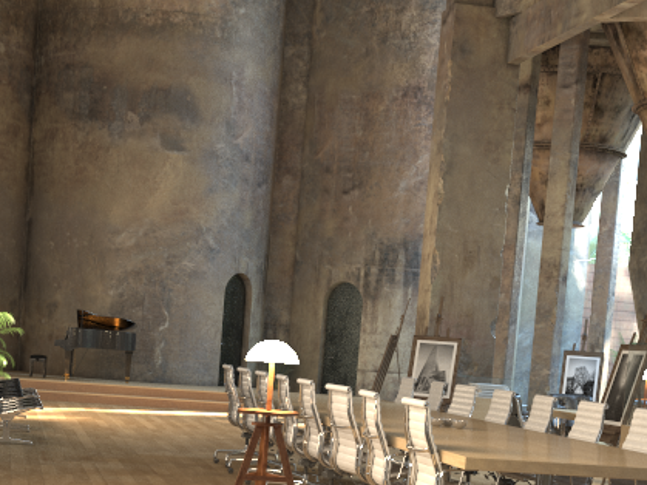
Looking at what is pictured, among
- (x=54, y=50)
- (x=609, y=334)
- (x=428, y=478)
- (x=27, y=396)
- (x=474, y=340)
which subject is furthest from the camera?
(x=54, y=50)

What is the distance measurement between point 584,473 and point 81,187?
2043 centimetres

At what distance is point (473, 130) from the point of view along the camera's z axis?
2101 centimetres

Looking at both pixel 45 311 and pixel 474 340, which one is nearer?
pixel 474 340

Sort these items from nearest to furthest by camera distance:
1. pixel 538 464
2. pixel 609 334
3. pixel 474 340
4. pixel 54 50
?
pixel 538 464, pixel 474 340, pixel 609 334, pixel 54 50

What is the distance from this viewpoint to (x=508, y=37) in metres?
21.2

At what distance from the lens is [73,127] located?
26.7 m

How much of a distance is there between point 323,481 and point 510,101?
32.2ft

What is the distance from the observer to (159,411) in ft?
73.4

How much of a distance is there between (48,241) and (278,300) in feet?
16.5

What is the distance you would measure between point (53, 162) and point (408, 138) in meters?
7.02

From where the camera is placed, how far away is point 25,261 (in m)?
27.5

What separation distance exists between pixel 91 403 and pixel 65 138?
6095mm

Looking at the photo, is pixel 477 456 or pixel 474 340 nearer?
pixel 477 456

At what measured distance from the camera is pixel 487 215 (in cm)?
2098

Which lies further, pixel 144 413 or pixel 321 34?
pixel 321 34

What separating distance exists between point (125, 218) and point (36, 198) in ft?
7.27

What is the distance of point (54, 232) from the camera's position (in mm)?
26719

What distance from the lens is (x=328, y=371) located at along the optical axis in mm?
27968

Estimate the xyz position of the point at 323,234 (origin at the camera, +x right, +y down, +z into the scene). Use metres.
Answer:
(-0.01, -0.15, 28.19)

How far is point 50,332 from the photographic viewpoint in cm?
2654

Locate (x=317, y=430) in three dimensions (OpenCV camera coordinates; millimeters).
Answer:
(-43, 1395, 10076)

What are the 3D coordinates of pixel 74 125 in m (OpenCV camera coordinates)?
(-4.82, -2.23, 26.70)
